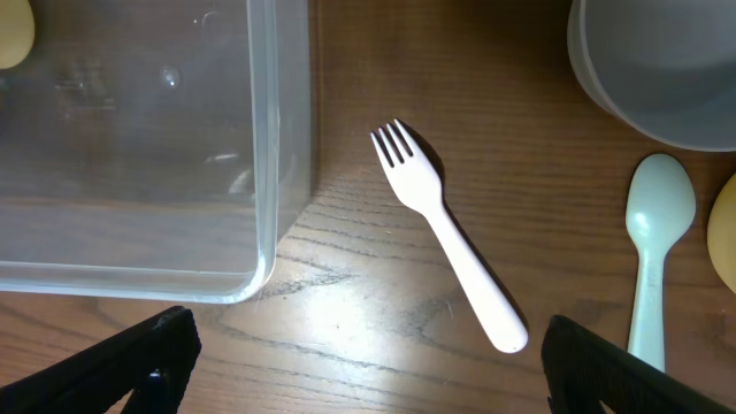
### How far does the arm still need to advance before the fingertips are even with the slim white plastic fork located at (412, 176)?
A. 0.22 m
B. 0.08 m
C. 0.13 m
C

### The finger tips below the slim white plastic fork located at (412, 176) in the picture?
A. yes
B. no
A

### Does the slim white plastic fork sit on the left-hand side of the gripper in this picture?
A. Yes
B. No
B

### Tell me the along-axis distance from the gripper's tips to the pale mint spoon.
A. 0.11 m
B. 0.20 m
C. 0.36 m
A

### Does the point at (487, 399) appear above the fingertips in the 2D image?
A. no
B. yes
A

